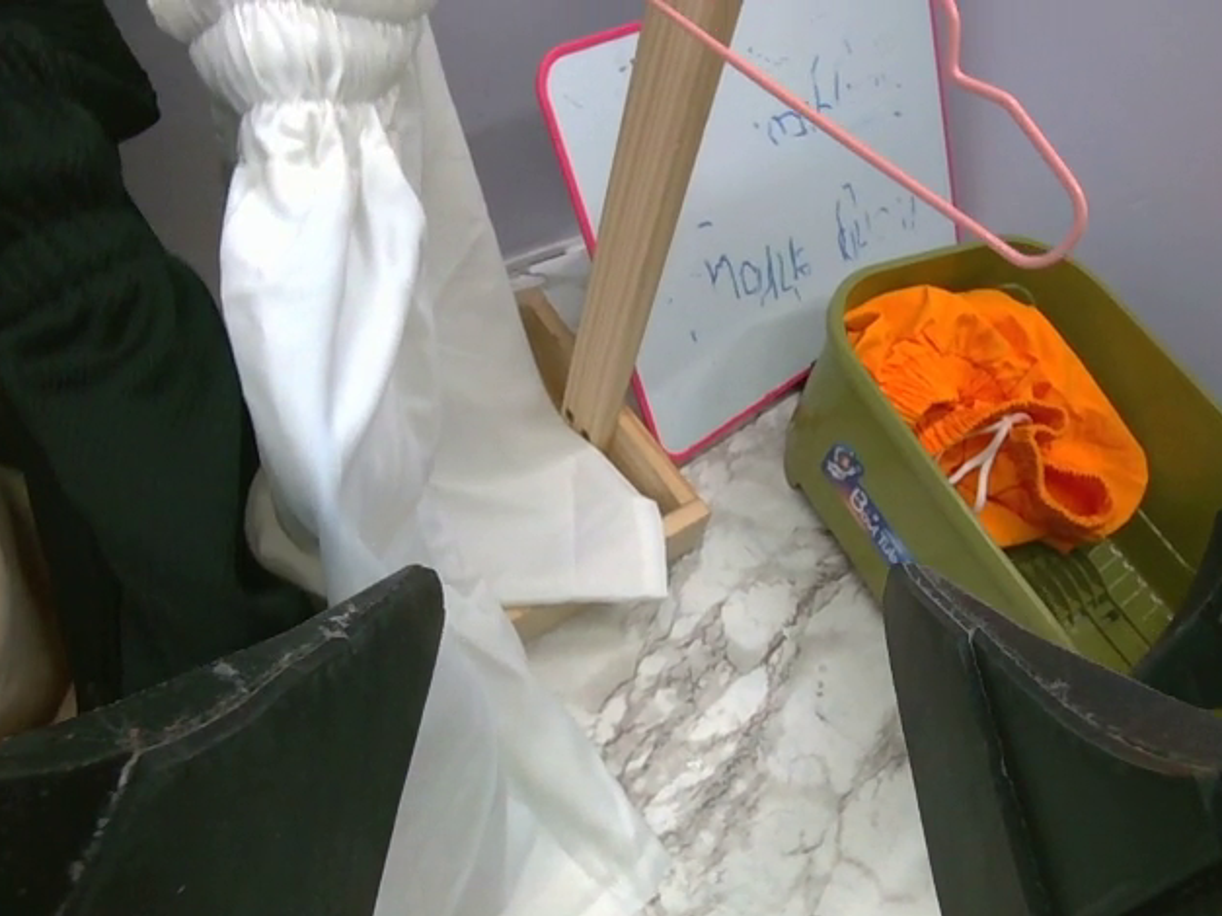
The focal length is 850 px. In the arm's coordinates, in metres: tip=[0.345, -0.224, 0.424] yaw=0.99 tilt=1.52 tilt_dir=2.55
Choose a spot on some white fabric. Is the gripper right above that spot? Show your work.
White fabric: at (531, 798)
Spot straight below the gripper: below the image
Error right in the image ≈ 0.009 m
Error up in the image ≈ 0.070 m
Image right, in the arm's axes = (cos(yaw), sin(yaw)) = (cos(0.99), sin(0.99)) = (0.549, 0.836)
Image up, in the arm's axes = (-sin(yaw), cos(yaw)) = (-0.836, 0.549)
Move = error right * image right + error up * image up = 0.009 * (0.549, 0.836) + 0.070 * (-0.836, 0.549) = (-0.054, 0.046) m
Goal = tip + move = (0.345, -0.224) + (-0.054, 0.046) = (0.291, -0.178) m
Length of the move = sqrt((-0.054)^2 + 0.046^2) = 0.071 m
Lined up (within 0.02 m)? 0.071 >= 0.02, so no
